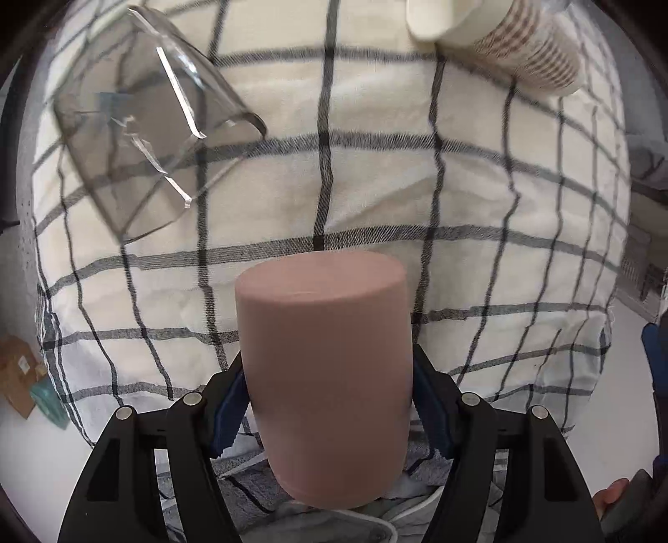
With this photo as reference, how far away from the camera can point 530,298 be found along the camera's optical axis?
151 millimetres

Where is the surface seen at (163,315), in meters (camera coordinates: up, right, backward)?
(-0.020, -0.103, -0.133)

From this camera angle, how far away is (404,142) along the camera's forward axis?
0.351 ft

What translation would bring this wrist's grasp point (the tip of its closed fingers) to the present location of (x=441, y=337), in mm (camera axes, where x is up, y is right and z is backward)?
(0, 73, -24)

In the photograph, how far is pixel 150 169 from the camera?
0.099 metres

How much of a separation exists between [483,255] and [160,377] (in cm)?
23.6

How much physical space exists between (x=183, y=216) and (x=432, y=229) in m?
0.129

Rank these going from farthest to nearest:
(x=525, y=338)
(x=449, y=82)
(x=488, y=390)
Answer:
(x=488, y=390) → (x=525, y=338) → (x=449, y=82)

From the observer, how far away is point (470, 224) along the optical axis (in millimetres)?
126

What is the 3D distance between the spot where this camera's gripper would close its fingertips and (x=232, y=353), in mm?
63

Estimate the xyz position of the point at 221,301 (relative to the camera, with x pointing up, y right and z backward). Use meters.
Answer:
(-0.010, -0.060, -0.132)

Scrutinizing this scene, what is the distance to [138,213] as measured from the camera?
4.23 inches

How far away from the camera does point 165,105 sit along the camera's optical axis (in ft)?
0.283

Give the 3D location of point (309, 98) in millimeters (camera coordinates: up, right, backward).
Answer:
(85, -10, -96)

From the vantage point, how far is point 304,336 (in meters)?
0.070

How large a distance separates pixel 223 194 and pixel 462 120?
0.424ft

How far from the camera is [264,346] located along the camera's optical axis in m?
0.075

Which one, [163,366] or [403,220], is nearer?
[403,220]

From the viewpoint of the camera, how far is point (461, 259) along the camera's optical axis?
0.134m

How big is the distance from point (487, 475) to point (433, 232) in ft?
0.375

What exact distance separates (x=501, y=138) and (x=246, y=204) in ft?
0.480

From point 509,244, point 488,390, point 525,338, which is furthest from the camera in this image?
point 488,390

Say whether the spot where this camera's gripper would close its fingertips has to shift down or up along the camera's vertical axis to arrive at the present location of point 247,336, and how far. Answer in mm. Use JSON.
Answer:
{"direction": "up", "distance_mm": 17}

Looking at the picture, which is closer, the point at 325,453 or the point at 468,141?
the point at 325,453

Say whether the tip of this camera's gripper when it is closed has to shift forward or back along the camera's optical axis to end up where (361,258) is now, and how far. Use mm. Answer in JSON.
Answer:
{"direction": "back", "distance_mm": 29}

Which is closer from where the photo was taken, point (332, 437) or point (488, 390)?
point (332, 437)

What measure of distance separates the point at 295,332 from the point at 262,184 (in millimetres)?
76
